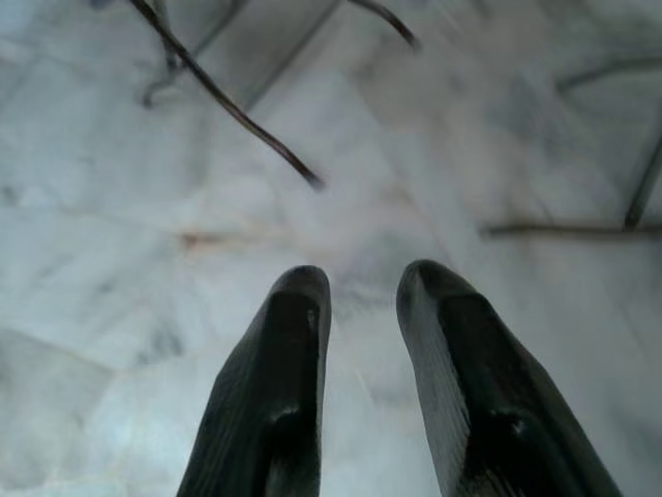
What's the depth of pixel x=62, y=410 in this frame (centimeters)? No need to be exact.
I'd estimate 84 cm.
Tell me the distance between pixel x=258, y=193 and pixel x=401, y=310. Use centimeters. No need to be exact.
Around 89 cm, point to point.
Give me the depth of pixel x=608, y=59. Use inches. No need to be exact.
About 36 in from the camera.
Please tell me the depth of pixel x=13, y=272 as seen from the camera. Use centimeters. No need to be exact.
About 101 cm.
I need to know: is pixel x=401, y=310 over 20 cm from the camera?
No
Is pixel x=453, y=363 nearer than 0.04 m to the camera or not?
No
